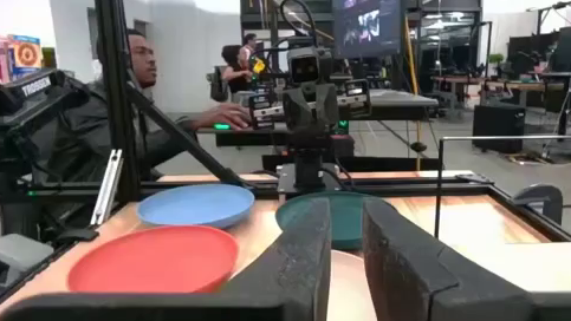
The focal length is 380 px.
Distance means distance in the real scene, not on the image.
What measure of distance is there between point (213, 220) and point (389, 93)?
1003 millimetres

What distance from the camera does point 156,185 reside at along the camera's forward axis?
0.833 meters

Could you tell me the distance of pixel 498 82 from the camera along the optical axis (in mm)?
4635

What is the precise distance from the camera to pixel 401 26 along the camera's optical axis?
1.129 m

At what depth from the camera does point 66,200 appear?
783 millimetres

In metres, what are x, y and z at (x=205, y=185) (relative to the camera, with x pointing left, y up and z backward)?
(0.155, -0.049, -0.763)

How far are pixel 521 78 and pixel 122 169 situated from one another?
4979mm

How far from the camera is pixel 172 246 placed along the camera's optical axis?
564 millimetres

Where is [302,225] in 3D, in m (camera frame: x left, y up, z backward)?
(-0.004, -0.014, -0.085)

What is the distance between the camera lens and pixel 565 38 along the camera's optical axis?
3.947 meters

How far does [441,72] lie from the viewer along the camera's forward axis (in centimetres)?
516.9

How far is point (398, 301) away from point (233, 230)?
58.2 cm

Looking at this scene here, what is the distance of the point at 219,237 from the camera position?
55.2 cm

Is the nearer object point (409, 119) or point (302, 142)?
point (302, 142)

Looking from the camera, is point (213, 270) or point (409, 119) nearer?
point (213, 270)

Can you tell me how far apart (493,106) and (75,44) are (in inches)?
203.09

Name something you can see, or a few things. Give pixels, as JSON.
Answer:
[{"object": "person", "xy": [138, 73]}]

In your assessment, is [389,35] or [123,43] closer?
[123,43]
